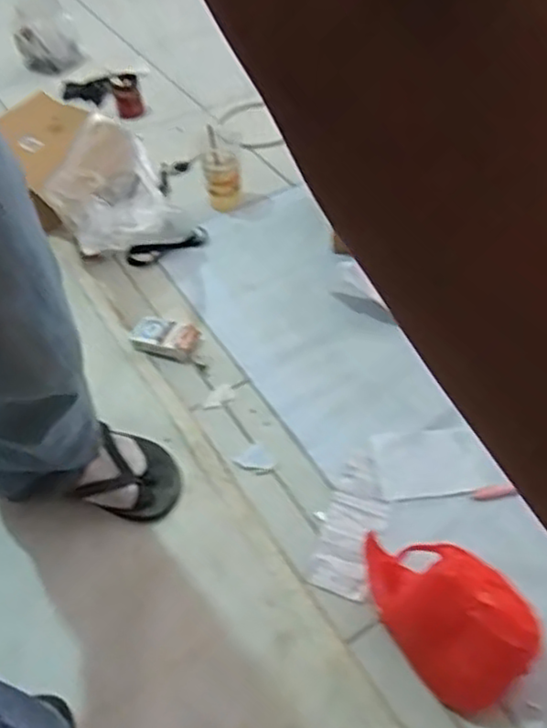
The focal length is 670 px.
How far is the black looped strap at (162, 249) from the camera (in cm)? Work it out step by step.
Endpoints: (126, 260), (207, 236)
Real span ≈ 16.0 cm
Apparent span = √((207 − 126)² + (260 − 236)²) = 84 px
Depth = focal length × real span / apparent span = 670 × 16.0 / 84 = 127.6 cm
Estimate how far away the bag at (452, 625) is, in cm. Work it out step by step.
Endpoints: (368, 532), (510, 691)
Real span ≈ 23.6 cm
Apparent span = √((510 − 368)² + (691 − 532)²) = 213 px
Depth = focal length × real span / apparent span = 670 × 23.6 / 213 = 74.2 cm
